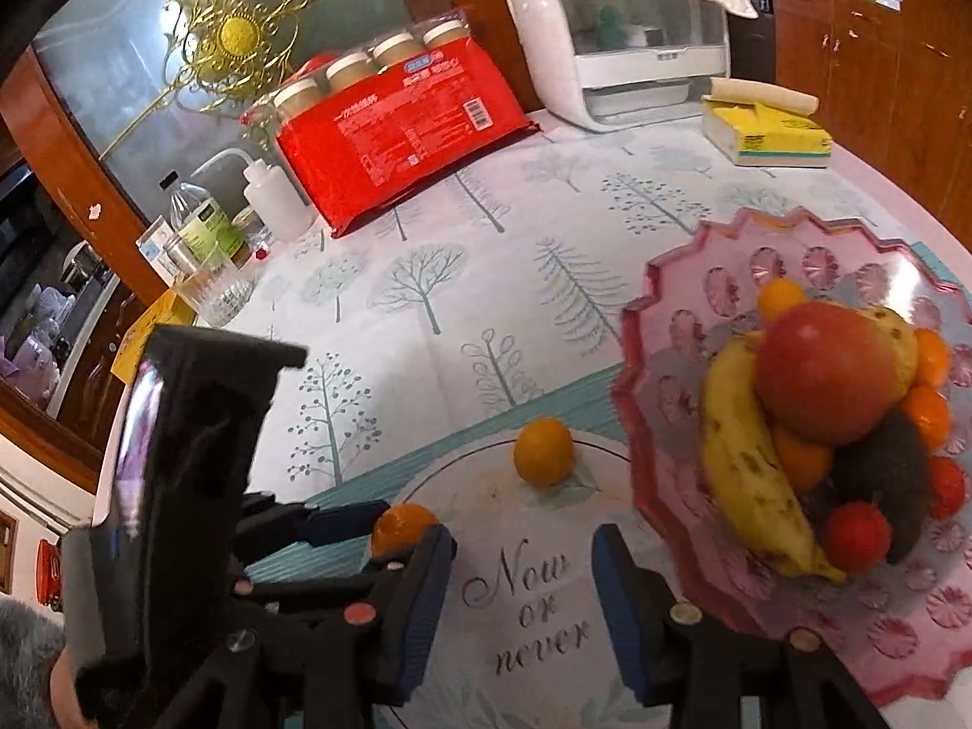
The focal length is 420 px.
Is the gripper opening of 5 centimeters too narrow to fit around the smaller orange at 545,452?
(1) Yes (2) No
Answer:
(2) No
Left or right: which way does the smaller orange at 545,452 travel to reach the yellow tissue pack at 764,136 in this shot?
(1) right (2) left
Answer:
(1) right
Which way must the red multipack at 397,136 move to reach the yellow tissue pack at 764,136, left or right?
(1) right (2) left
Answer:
(1) right
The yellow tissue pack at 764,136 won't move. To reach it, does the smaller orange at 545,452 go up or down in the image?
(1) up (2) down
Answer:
(1) up
